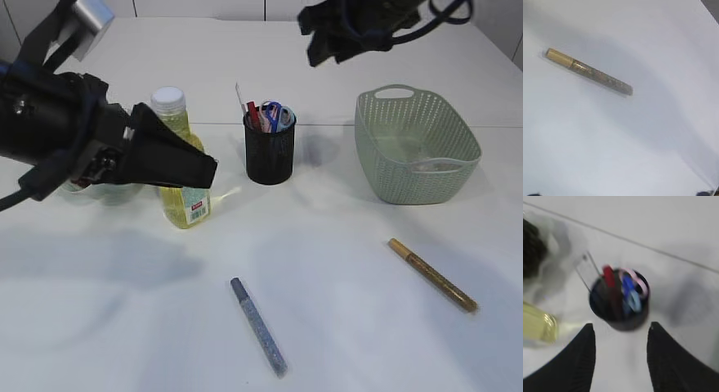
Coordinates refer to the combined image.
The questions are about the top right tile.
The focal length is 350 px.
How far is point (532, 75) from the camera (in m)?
0.403
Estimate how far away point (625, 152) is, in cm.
43.8
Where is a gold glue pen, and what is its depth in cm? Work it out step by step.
Location: (588, 72)
Edge pixels: (546, 52), (632, 93)
Size in pixels = sqrt((632 - 546)^2 + (93 - 52)^2) = 95 px
Real size: about 12.7 cm
Depth = focal length * real size / size in pixels = 350 * 12.7 / 95 = 46.8 cm
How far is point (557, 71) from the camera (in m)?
0.426
